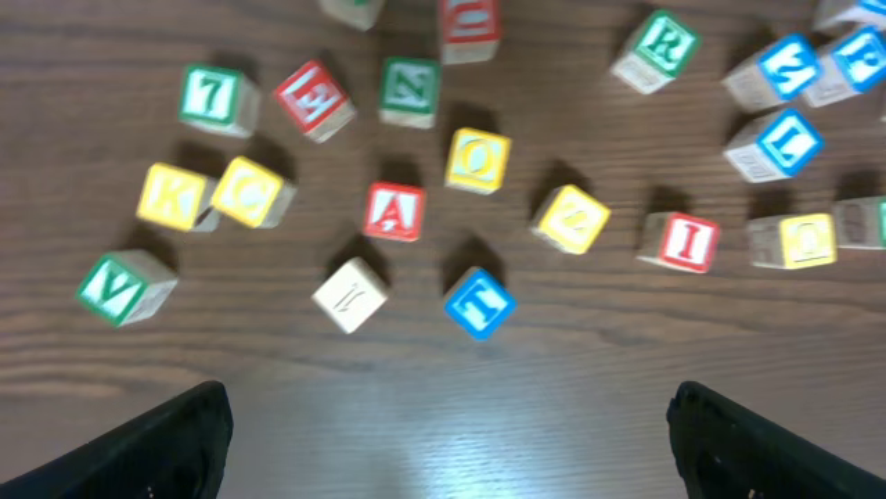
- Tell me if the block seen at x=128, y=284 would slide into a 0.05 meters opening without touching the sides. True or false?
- True.
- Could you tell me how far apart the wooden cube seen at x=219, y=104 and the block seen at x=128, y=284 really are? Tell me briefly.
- Around 0.110 meters.
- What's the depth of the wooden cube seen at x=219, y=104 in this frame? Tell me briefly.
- About 0.242 meters.
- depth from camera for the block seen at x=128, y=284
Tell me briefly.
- Roughly 0.243 meters from the viewpoint.
